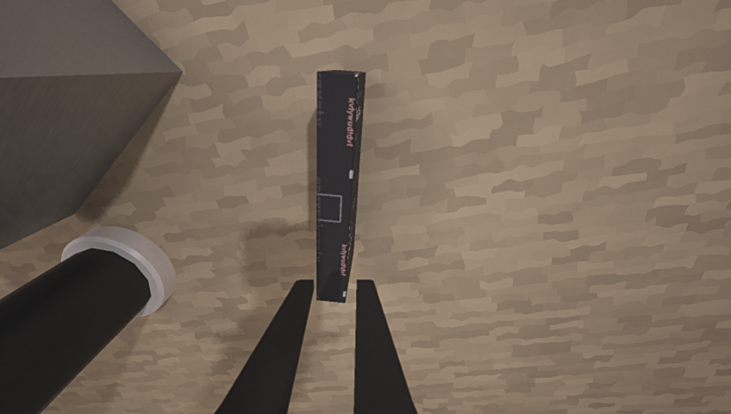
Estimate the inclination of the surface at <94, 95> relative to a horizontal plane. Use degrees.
Roughly 90°.
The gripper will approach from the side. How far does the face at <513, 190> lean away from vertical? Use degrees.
Roughly 90°.
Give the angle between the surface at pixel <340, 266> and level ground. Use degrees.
Roughly 0°.
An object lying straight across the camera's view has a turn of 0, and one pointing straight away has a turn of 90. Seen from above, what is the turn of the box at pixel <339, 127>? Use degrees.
Roughly 86°.
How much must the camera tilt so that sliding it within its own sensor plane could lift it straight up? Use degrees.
Roughly 64°.
